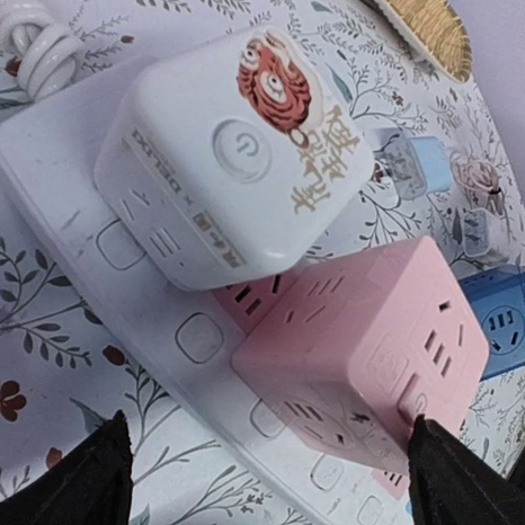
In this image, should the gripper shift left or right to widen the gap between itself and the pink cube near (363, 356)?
left
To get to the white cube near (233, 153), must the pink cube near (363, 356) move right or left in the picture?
left
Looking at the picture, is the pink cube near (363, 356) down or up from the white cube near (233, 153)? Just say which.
down
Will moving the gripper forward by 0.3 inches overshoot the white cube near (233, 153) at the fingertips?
no
